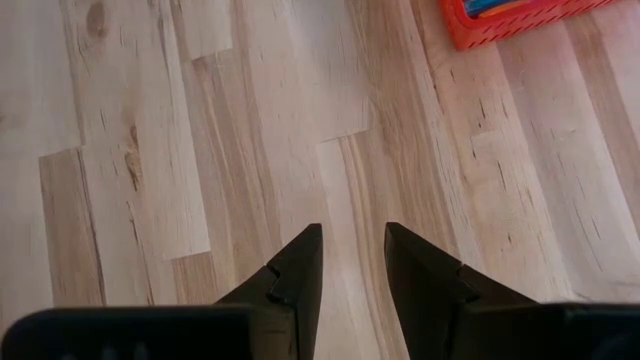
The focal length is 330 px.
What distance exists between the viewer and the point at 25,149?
0.262 meters

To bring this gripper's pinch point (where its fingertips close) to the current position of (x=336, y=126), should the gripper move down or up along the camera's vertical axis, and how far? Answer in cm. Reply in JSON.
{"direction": "up", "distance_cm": 5.7}

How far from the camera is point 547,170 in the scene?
0.671 ft

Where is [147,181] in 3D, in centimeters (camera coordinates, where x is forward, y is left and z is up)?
(24.4, 13.5, 0.0)

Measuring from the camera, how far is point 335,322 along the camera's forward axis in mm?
214

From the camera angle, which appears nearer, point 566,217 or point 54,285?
point 566,217

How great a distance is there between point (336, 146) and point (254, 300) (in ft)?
0.567

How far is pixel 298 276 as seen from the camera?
69mm

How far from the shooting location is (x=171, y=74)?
0.819 feet

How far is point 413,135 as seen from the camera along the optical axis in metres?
0.219

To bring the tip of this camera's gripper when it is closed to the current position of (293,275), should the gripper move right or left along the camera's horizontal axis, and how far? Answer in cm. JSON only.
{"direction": "left", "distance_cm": 1.8}

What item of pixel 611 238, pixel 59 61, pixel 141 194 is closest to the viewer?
pixel 611 238

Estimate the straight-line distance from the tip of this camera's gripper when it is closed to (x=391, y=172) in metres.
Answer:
0.117

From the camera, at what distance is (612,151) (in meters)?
0.200

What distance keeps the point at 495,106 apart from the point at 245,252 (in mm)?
195

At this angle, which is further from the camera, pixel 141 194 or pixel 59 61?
pixel 59 61

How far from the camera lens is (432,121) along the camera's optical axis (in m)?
0.218

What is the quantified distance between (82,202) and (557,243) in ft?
1.106

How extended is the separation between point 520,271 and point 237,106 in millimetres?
220

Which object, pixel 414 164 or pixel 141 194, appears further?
pixel 141 194

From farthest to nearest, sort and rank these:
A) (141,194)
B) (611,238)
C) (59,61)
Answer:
(59,61) > (141,194) > (611,238)

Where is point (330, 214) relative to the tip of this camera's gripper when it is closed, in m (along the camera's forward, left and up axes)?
(0.112, 0.008, -0.004)

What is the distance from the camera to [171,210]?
9.40 inches

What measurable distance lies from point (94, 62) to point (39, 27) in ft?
0.211

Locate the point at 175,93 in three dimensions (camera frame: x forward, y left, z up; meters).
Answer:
(0.248, 0.116, 0.068)

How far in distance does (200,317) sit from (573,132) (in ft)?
0.802

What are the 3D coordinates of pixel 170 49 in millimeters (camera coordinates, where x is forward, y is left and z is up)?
(252, 122, 103)
